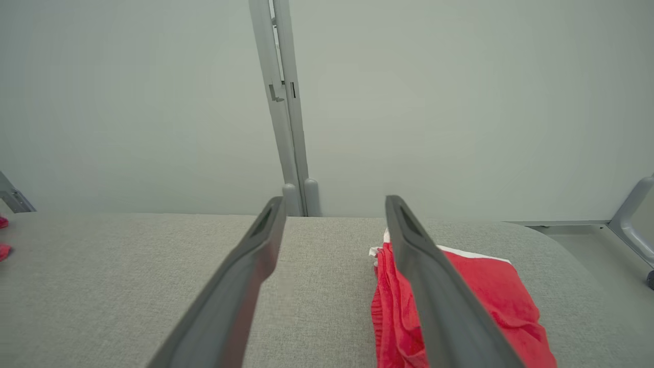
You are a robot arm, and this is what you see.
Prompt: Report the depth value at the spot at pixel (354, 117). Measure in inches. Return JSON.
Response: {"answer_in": 23.0}

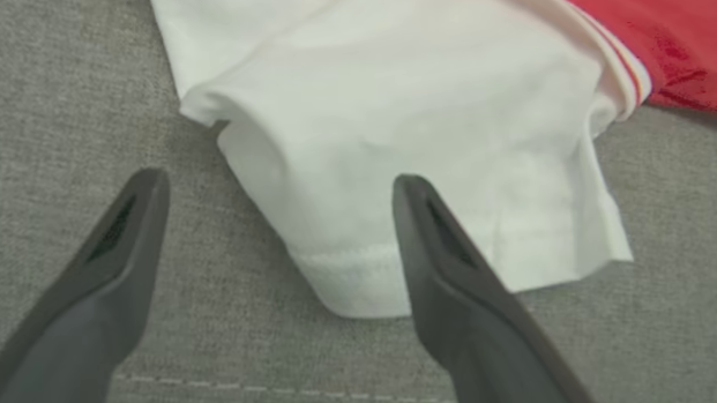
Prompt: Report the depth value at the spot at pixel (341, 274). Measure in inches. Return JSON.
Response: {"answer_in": 4.7}

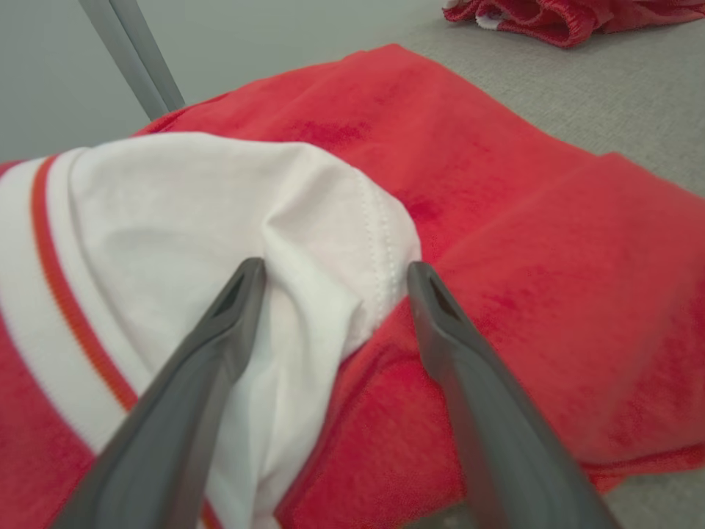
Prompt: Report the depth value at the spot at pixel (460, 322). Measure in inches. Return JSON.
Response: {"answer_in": 3.3}

